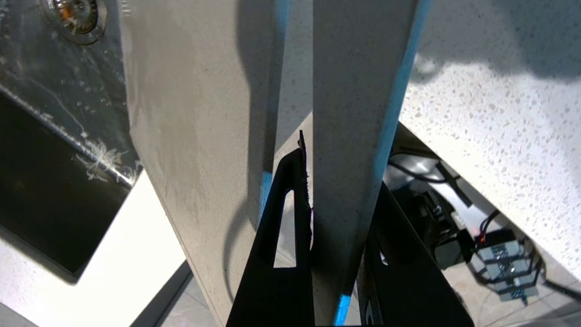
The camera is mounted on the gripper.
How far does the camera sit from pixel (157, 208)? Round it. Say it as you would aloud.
thirty-nine centimetres
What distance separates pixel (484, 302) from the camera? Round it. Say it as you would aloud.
one hundred thirty-five centimetres
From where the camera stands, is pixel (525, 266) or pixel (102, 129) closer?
pixel (102, 129)
